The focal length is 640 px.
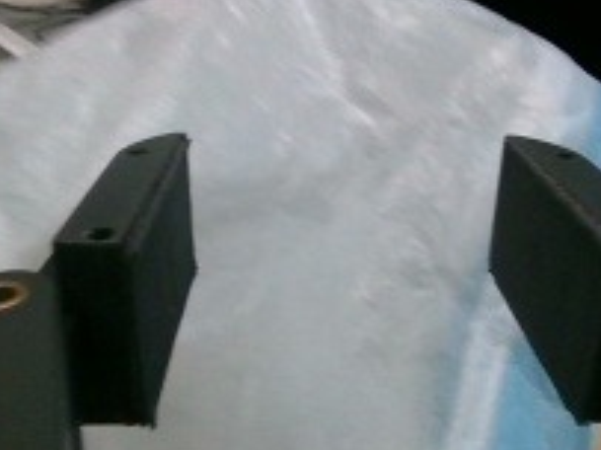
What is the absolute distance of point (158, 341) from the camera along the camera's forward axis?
9.1 centimetres

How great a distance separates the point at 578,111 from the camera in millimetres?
169

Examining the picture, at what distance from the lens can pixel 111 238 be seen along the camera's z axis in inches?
3.10

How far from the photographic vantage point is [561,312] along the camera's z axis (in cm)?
9.0

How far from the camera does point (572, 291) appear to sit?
8.7cm

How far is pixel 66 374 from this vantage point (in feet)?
0.216

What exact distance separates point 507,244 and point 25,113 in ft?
0.461

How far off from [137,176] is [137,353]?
2.7cm

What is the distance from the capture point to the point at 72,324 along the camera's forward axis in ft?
0.260

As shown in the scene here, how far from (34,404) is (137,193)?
3.7 cm

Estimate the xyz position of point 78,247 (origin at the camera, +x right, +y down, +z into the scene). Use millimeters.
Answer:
(-27, 3, 78)

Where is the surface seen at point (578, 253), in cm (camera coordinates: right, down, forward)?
(3.7, 0.4, 8.5)

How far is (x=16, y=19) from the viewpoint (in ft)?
6.315

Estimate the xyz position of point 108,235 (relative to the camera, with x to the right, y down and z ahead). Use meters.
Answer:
(-0.024, 0.001, 0.081)

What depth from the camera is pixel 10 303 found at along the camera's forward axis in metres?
0.074
